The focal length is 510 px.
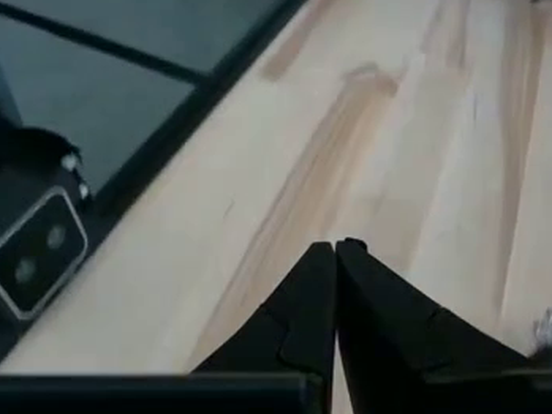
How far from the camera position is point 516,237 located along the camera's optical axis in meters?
0.272

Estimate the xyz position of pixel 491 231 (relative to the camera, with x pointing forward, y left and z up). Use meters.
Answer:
(0.273, -0.116, -0.013)

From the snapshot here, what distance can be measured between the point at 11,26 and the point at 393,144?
5.900 ft

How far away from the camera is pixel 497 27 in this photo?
404mm

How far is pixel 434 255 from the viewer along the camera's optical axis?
262 mm

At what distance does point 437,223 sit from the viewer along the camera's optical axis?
10.83 inches

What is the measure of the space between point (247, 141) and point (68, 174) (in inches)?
4.33

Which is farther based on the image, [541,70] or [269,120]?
[541,70]

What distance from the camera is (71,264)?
0.231 metres

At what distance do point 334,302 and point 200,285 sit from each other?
0.172m

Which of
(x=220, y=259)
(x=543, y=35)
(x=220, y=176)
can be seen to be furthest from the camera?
(x=543, y=35)

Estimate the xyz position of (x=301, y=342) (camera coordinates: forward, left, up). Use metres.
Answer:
(0.066, -0.003, -0.017)

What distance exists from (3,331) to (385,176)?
8.01 inches

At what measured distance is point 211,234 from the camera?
0.264 meters

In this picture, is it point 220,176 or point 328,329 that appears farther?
point 220,176

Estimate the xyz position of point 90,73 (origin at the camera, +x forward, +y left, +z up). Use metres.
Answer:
(1.596, 0.570, 0.413)

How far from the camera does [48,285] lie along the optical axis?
0.221 metres

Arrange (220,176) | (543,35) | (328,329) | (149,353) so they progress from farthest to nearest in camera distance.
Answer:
(543,35) > (220,176) > (149,353) > (328,329)

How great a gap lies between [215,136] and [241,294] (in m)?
0.107

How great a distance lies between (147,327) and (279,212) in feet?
0.289

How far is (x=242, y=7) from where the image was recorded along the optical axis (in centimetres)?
186.6

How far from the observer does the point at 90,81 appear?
1.569 m

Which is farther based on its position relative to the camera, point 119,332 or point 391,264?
point 391,264
